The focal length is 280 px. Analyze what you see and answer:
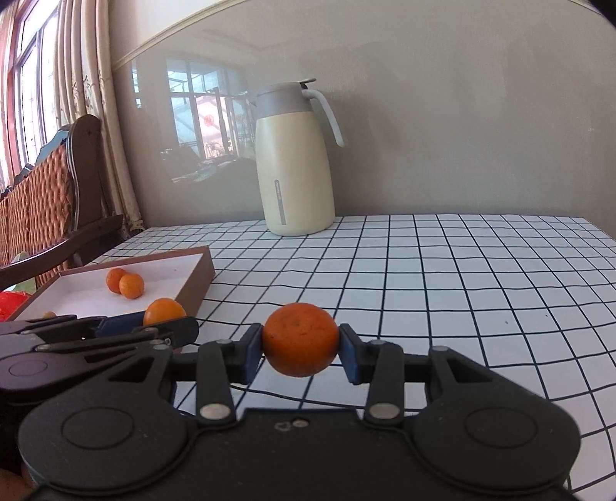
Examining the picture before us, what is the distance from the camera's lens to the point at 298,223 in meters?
0.493

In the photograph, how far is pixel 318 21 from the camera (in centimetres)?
43.8

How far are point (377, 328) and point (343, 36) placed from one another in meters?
0.547

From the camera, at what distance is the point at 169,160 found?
0.687m

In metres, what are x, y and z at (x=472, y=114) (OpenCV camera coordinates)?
(0.332, -0.286, 0.432)

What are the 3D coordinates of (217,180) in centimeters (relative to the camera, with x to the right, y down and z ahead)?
(-20.7, -20.1, 66.9)

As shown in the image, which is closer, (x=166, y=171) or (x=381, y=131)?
(x=381, y=131)

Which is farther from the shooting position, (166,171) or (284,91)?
(166,171)

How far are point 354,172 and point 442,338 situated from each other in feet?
1.379

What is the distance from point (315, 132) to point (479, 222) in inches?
13.22

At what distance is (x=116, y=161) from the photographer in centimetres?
69.0

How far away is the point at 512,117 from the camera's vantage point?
0.400m

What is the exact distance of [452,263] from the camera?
33.8cm

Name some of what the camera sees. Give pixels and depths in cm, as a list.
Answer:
- darker orange (301,338): 12.3 cm

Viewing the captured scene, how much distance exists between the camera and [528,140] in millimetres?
405

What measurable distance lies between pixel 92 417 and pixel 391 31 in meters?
0.647

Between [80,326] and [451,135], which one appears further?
[451,135]

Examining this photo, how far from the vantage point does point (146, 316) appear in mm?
176
